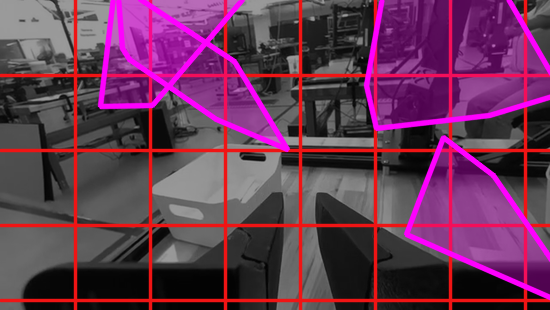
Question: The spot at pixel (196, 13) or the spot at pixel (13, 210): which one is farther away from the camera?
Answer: the spot at pixel (196, 13)

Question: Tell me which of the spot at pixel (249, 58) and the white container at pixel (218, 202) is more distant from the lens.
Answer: the spot at pixel (249, 58)

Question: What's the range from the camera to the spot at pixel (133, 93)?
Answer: ~360 centimeters

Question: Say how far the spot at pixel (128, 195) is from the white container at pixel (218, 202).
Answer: ~254 centimeters

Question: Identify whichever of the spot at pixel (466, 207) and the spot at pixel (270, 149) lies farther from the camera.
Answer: the spot at pixel (270, 149)

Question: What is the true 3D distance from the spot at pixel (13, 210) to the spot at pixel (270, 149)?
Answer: ~313 centimeters

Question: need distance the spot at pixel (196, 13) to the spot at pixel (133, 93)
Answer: ~234 centimeters

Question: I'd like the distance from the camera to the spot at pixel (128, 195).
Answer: ~252 centimeters

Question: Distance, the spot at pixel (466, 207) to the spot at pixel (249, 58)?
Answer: ~562 centimeters

